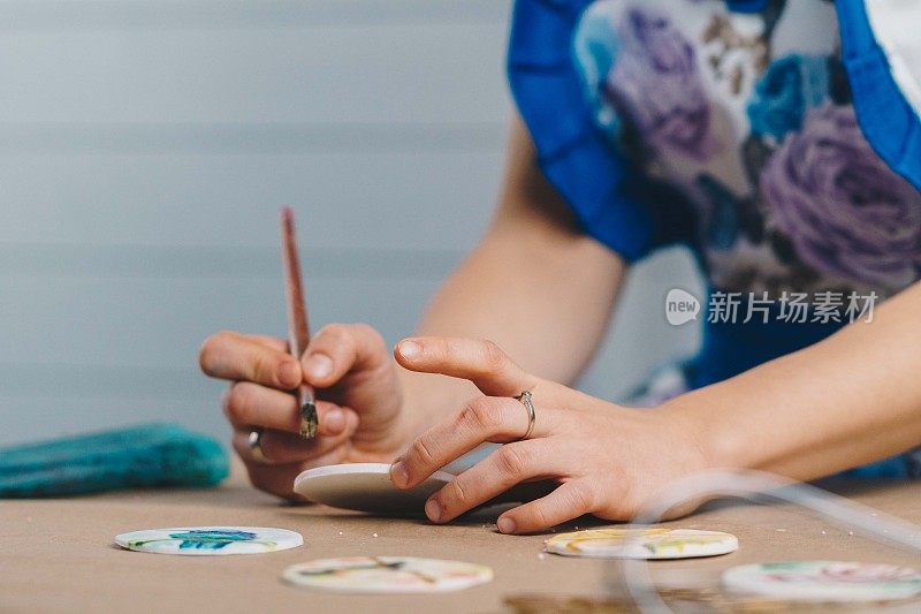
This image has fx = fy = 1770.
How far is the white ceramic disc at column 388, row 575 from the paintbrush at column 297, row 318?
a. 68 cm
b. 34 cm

b

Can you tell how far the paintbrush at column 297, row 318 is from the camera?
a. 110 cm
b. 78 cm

a

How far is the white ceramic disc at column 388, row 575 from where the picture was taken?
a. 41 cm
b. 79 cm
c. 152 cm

b

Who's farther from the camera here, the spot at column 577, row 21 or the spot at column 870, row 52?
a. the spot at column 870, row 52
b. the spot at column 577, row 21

b

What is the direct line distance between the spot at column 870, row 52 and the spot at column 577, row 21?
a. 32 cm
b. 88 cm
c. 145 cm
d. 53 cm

a

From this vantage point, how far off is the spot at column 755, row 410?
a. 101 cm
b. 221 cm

a

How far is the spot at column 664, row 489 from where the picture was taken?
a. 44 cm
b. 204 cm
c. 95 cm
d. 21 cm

c

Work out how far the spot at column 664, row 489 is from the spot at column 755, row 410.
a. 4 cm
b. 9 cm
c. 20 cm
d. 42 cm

b

